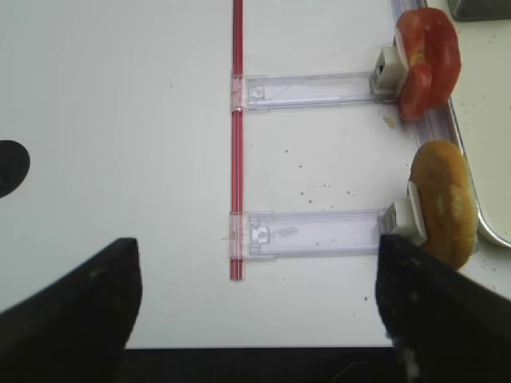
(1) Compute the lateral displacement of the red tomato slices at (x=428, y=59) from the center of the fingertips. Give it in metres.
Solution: right 0.137 m
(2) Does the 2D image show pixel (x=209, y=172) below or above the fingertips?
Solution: above
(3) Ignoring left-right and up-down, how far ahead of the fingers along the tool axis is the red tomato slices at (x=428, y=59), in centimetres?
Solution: about 22.0 cm
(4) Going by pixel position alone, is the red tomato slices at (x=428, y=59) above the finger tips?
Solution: yes
